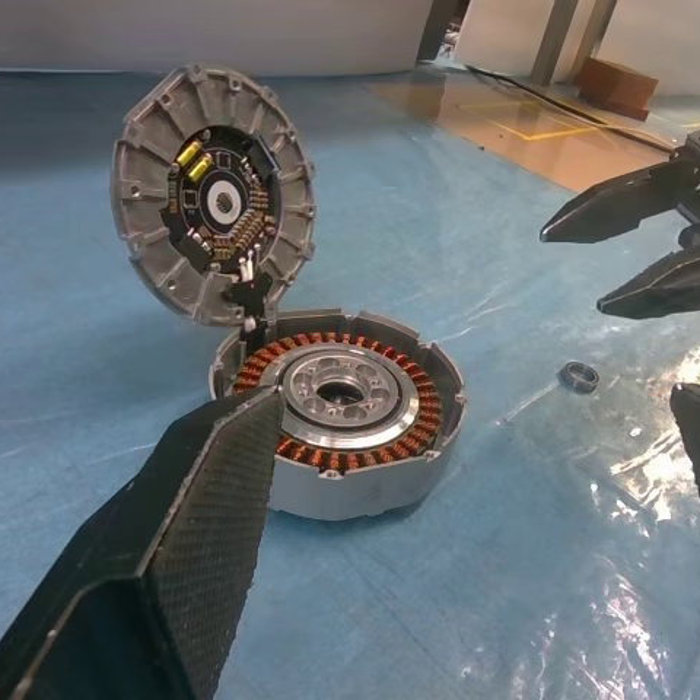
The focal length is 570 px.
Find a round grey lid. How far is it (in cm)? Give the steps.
Location: (212, 193)
Endpoints: (212, 67), (212, 324)
Span in pixels = 324 - 67 = 257 px
Real span ≈ 9.1 cm
Distance from the camera = focal length * real span / span in pixels = 570 * 9.1 / 257 = 20.2 cm
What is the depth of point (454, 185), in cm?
53.0
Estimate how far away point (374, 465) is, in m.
0.189
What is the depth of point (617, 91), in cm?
98.2
